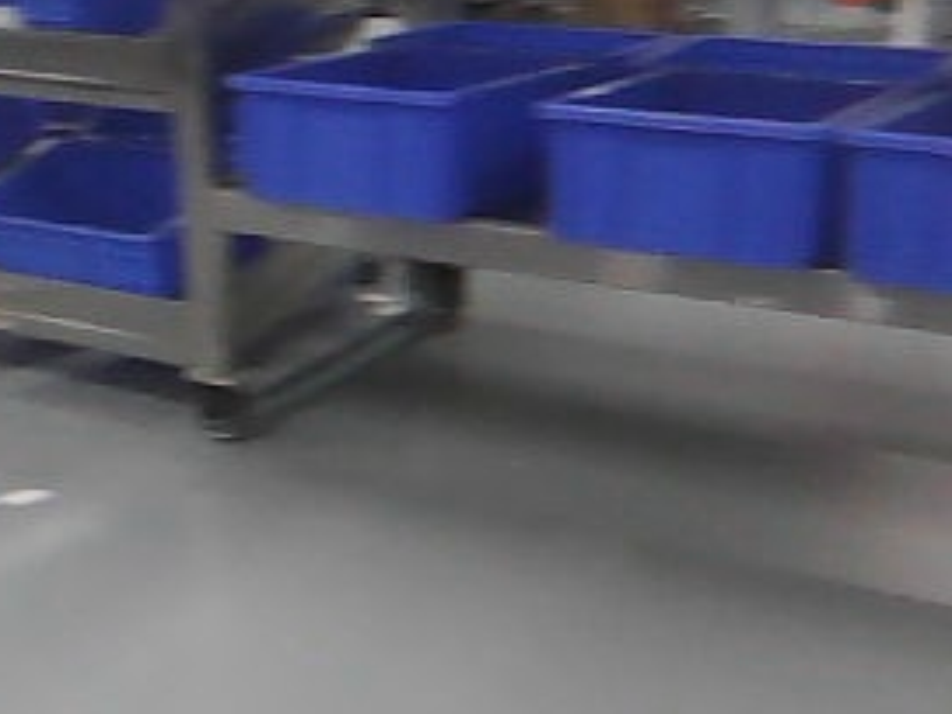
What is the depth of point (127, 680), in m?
1.99
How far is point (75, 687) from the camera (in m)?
1.95
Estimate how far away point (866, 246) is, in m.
1.92
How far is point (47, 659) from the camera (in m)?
2.04
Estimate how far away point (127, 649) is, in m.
2.04
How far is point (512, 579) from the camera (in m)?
2.12
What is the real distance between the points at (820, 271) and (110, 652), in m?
0.93
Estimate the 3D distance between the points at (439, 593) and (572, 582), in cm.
16.8
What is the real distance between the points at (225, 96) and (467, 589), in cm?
82.0
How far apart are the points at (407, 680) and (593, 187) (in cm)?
63.6
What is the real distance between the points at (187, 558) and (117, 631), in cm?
24.8
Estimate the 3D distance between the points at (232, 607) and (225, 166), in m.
0.70
